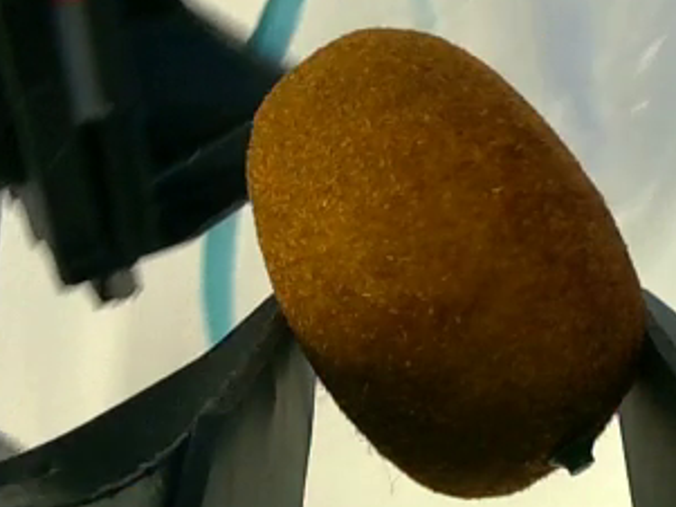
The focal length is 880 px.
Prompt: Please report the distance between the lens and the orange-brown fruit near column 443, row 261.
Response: ~10.9 cm

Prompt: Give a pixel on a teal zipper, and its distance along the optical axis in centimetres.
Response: not in the image

